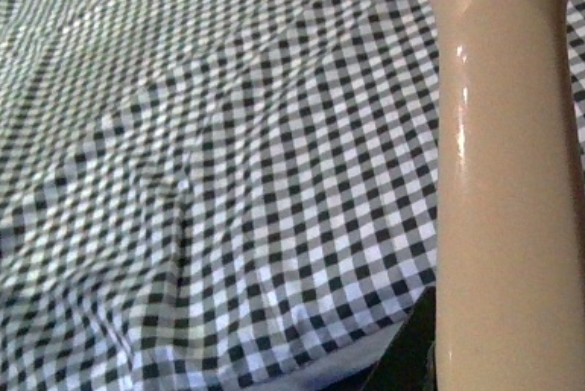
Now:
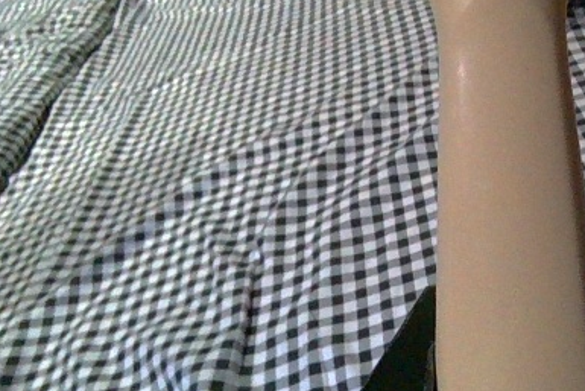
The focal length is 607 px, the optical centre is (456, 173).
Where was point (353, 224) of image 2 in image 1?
[283, 139]
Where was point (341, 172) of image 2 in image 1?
[268, 88]
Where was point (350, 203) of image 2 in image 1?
[279, 117]
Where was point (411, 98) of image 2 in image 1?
[336, 1]
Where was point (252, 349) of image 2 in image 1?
[188, 279]
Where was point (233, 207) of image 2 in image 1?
[157, 138]
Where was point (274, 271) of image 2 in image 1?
[204, 198]
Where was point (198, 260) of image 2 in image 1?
[124, 198]
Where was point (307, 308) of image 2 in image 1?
[241, 230]
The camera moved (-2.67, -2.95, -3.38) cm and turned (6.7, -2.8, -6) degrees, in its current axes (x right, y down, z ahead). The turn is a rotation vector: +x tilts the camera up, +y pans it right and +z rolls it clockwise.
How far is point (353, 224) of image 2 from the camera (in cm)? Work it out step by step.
Same point in image 1: (283, 139)
Lens distortion: small
Without the rotation = (283, 139) rotated by (-6.7, 2.8, 6) degrees = (316, 194)
Shift in x = 316 - 353 = -37 px
Pixels from centre = 316 - 456 = -140 px
Depth = (focal length * move right - pixels from centre * move ahead) / shift = (607 * (-2.67) - (-140) * (-3.38)) / (-37) = (-1620.69 - 473.2) / (-37) = -2093.89 / (-37) = 56.6 cm
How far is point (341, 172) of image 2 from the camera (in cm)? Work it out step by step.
Same point in image 1: (268, 88)
Lens distortion: small
Without the rotation = (268, 88) rotated by (-6.7, 2.8, 6) degrees = (308, 143)
Shift in x = 308 - 341 = -33 px
Pixels from centre = 308 - 456 = -148 px
Depth = (focal length * move right - pixels from centre * move ahead) / shift = (607 * (-2.67) - (-148) * (-3.38)) / (-33) = (-1620.69 - 500.24) / (-33) = -2120.93 / (-33) = 64.3 cm
